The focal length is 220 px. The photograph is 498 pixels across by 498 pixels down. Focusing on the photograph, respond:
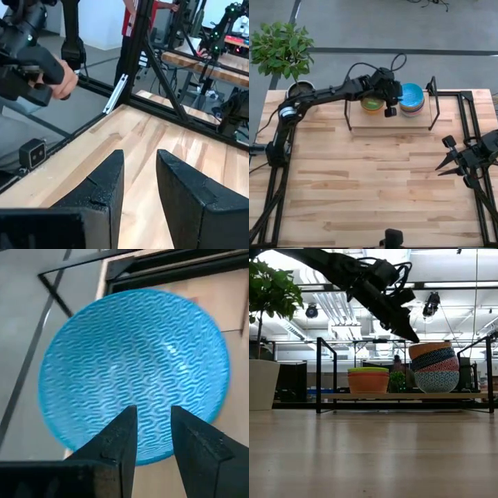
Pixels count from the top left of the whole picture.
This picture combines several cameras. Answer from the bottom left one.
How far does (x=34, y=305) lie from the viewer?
6.838ft

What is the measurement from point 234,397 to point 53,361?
8.85 inches

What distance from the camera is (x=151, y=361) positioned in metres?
0.167

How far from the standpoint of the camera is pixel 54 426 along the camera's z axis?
0.139m

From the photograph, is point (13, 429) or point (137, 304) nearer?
point (137, 304)

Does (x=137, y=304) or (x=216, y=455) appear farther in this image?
(x=137, y=304)

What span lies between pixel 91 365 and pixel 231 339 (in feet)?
0.766

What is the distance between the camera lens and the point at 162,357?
16.3 cm

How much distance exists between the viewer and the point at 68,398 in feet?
0.523

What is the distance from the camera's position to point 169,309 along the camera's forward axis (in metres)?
0.153

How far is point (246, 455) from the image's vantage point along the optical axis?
0.194ft

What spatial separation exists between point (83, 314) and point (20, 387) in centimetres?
162.6

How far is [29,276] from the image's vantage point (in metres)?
2.368

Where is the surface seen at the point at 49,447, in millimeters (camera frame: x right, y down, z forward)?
(-430, 428, 1298)

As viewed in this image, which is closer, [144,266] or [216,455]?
[216,455]

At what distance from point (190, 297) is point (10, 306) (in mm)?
2240

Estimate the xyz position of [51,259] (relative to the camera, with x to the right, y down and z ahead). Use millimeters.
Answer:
(-765, -1198, 2389)
